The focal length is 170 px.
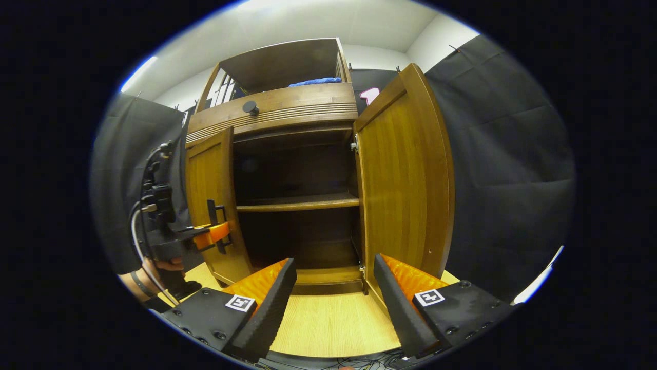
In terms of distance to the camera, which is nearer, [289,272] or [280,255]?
[289,272]

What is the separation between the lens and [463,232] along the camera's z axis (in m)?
0.747

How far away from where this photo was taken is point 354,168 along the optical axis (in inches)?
18.69

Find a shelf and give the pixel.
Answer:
(297, 202)

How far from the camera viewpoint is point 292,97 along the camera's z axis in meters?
0.393

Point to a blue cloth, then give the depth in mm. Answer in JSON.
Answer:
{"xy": [313, 81], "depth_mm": 426}

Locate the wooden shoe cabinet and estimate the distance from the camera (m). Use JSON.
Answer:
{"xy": [279, 110], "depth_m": 0.391}

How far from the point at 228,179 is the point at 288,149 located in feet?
1.767

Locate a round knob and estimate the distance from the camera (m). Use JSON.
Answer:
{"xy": [250, 107], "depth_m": 0.349}

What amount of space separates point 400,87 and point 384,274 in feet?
0.735

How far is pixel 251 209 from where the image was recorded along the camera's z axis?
416mm

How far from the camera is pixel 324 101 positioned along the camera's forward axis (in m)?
0.396

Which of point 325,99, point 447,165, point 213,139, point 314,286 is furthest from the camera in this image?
point 314,286

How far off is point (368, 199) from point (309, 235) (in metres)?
0.545

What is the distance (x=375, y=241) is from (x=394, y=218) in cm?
12.3

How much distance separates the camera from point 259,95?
38.7cm

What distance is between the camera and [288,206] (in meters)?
0.433

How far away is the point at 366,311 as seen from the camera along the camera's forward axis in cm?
37.5

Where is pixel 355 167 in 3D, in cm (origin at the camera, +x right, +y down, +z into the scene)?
(7.3, -7.0, 45.8)

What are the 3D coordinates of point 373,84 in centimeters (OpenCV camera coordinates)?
(30.4, -81.6, 88.7)

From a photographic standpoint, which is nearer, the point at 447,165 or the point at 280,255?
the point at 447,165
